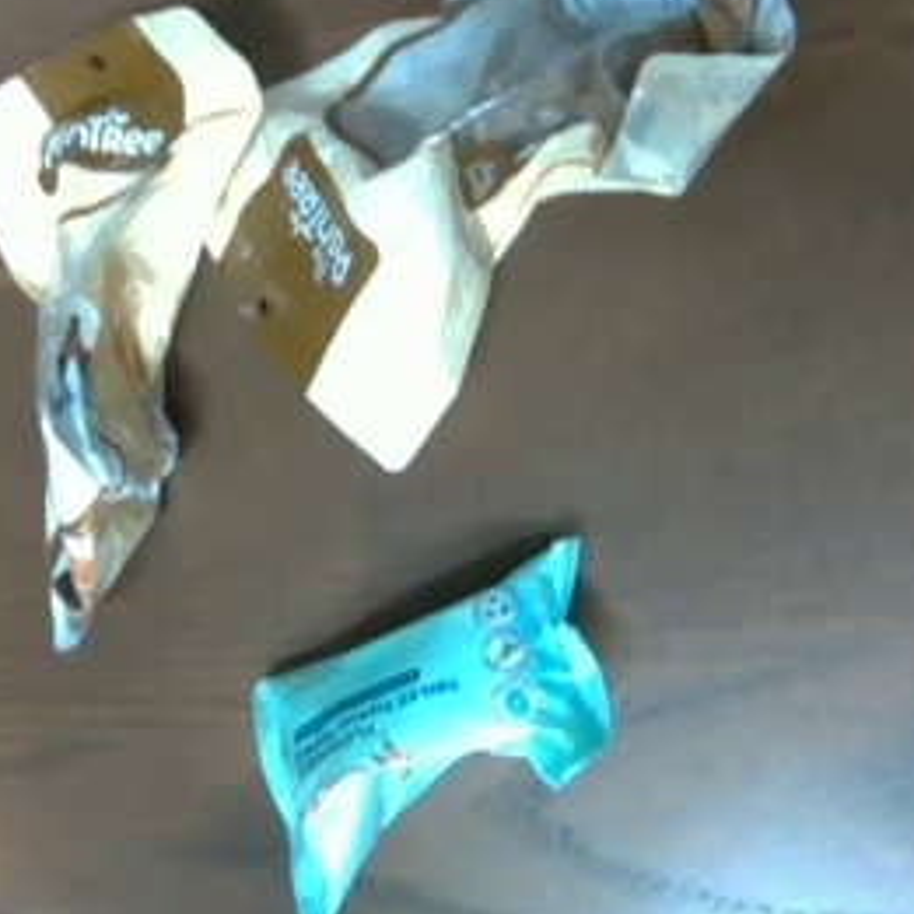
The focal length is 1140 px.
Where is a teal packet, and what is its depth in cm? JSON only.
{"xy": [478, 681], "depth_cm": 33.6}
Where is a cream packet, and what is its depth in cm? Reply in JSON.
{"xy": [579, 75], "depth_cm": 35.7}
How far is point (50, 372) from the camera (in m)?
0.374
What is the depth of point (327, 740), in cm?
34.9
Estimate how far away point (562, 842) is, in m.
0.364
